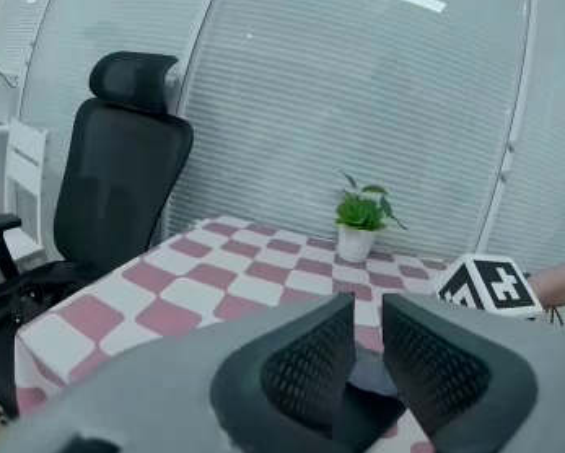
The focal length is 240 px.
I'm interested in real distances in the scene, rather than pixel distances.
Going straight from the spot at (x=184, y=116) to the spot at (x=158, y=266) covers fifty-three centimetres.
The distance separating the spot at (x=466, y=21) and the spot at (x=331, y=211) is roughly seventy-eight centimetres.
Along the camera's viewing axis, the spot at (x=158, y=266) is forty-nine centimetres out.
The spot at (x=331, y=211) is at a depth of seventy-six centimetres.
